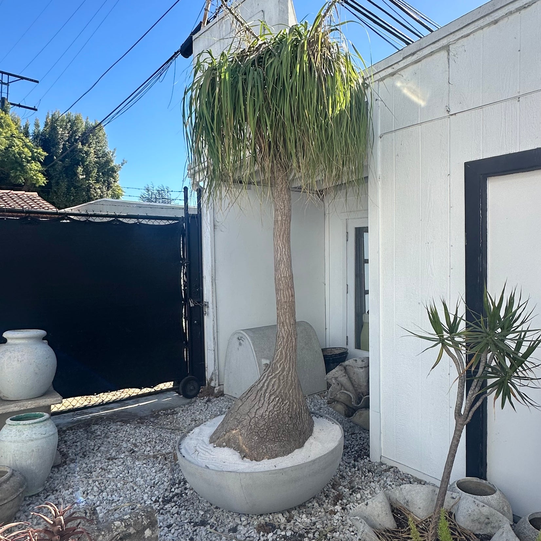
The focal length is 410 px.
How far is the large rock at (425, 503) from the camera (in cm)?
187.7
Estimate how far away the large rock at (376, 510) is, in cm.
176.2
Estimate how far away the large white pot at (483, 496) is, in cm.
201.6
